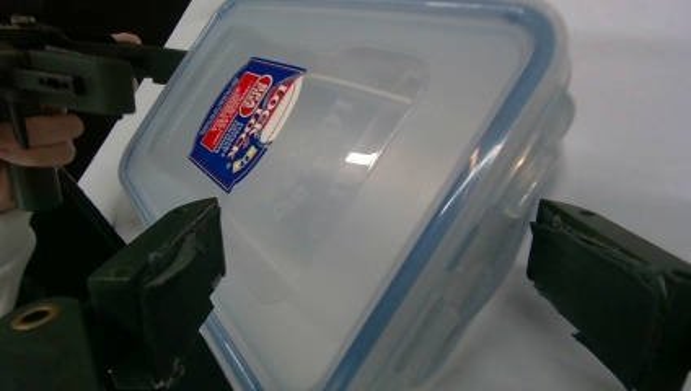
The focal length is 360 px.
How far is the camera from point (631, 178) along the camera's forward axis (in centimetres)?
12.0

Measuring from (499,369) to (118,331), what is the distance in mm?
117

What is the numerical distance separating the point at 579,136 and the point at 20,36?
0.277 m

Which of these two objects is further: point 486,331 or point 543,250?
point 486,331

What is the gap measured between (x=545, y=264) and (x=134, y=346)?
0.090 meters

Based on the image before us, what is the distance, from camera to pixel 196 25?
0.406 meters

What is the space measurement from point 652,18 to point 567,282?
12.4 centimetres

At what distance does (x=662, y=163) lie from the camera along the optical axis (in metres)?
0.117

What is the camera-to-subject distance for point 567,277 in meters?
0.079

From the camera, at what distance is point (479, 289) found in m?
0.132

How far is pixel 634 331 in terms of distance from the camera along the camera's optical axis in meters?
0.063

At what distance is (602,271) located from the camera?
6.9cm

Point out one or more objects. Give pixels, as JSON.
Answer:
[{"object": "container", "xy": [351, 163]}]

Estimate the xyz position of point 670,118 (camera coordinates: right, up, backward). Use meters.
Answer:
(0.111, 0.026, -0.120)

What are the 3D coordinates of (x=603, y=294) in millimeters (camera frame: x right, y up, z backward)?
(51, -20, -69)

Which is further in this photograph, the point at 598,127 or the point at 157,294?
the point at 598,127

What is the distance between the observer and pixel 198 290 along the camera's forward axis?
7.7 cm

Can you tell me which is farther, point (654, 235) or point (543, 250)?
point (654, 235)
